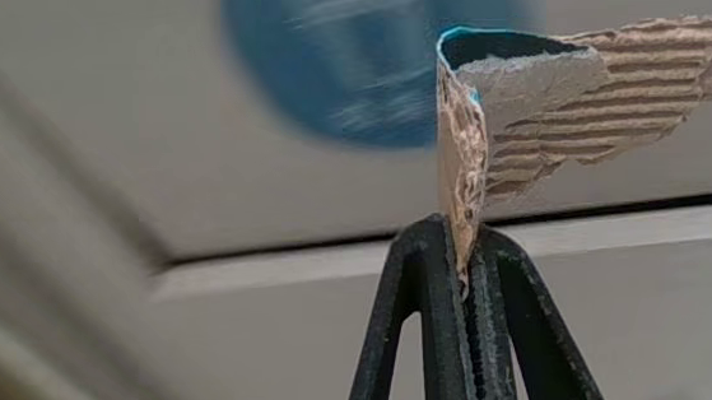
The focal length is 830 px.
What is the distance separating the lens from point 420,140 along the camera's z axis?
286 mm

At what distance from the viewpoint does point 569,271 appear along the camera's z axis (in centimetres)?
31.9

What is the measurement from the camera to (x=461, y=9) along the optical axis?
0.25m

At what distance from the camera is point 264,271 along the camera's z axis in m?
0.34

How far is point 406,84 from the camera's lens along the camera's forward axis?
26.9 centimetres

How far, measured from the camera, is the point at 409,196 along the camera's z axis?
1.010 feet
